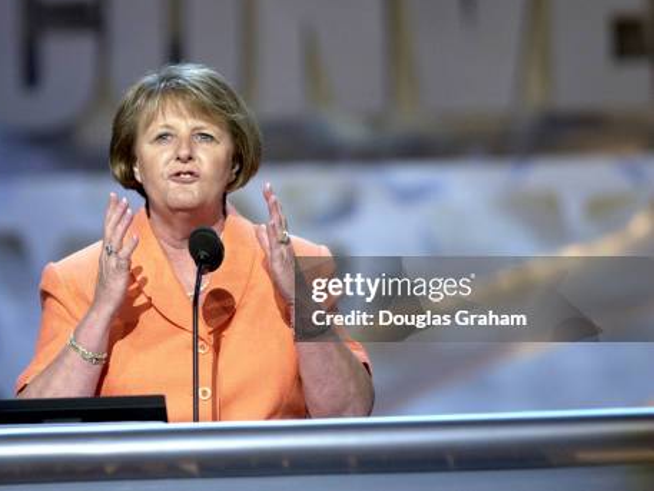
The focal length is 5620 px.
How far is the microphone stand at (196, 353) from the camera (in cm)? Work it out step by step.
Edges: (197, 265), (195, 423)
True size parallel to the image plane ≈ 22.0 cm
Apparent size = sqrt((197 - 195)^2 + (423 - 265)^2) = 158 px
Depth = focal length * true size / apparent size = 5620 * 22.0 / 158 = 782.5 cm
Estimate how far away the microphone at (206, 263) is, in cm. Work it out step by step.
Edges: (194, 230), (199, 420)
True size parallel to the image plane ≈ 26.5 cm
Apparent size = sqrt((199 - 194)^2 + (420 - 230)^2) = 190 px
Depth = focal length * true size / apparent size = 5620 * 26.5 / 190 = 783.8 cm
